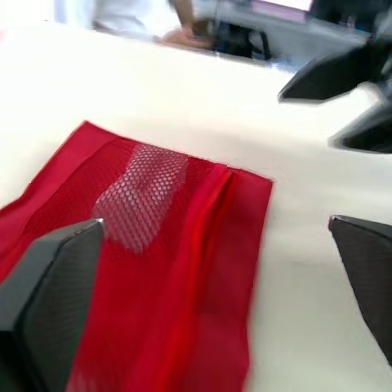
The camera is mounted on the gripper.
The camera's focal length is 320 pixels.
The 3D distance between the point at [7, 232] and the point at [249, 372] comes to 16.2cm.
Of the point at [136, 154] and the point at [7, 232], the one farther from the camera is the point at [136, 154].
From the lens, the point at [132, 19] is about 93.1cm away.
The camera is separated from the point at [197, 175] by 26.3cm.
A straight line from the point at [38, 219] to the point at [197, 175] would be 12.2cm long.
